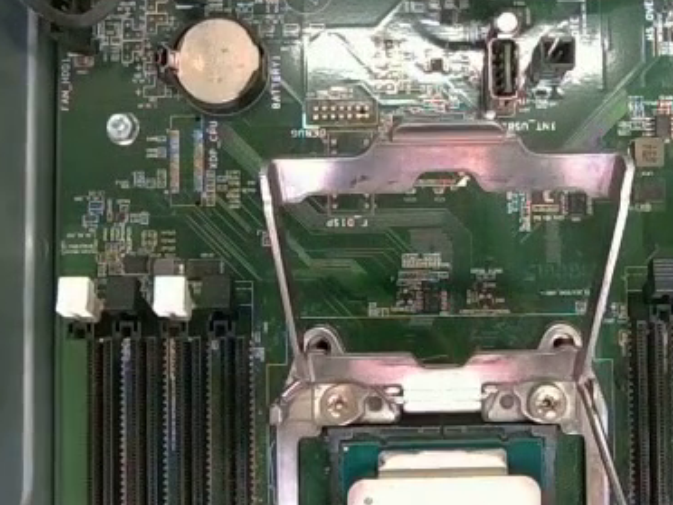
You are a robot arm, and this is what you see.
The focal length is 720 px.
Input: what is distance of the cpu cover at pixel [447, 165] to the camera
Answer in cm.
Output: 16.6
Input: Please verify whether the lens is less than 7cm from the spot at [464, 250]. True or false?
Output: False
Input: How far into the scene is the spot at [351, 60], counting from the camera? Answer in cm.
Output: 17.1
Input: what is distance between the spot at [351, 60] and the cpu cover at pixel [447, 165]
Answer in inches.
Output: 1.3
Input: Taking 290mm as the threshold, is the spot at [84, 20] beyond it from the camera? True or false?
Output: False
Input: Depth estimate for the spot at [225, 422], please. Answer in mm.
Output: 166
